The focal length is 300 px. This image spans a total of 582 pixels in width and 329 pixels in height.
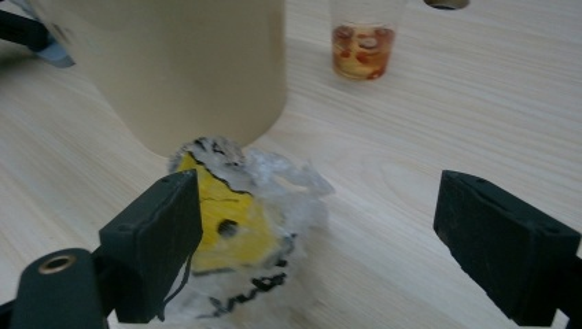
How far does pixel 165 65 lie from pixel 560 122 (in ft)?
0.890

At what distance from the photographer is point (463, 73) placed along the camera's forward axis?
0.849 feet

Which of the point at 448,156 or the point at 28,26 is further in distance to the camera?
the point at 28,26

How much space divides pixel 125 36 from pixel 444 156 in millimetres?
203

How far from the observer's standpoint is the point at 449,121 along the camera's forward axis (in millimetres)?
226

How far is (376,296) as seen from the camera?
155mm

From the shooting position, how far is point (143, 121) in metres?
0.193

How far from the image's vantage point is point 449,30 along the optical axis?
0.988 ft

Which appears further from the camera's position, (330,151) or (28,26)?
(28,26)

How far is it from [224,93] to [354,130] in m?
0.101

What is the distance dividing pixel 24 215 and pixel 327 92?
0.240m

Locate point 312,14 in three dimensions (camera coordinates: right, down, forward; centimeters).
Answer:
(2.5, -17.3, 34.3)

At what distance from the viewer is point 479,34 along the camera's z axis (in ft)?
0.964

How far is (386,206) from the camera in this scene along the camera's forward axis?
18.6cm

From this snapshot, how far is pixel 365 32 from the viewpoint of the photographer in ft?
0.728

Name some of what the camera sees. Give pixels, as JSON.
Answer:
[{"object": "crumpled clear-and-yellow wrapper", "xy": [236, 226]}]

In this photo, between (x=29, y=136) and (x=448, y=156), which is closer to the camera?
(x=448, y=156)

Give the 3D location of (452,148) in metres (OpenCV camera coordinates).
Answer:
(0.114, -0.011, 0.209)
